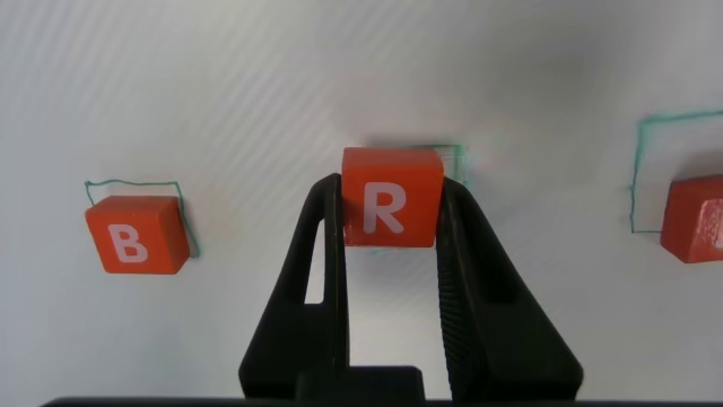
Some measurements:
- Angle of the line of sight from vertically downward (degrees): 25
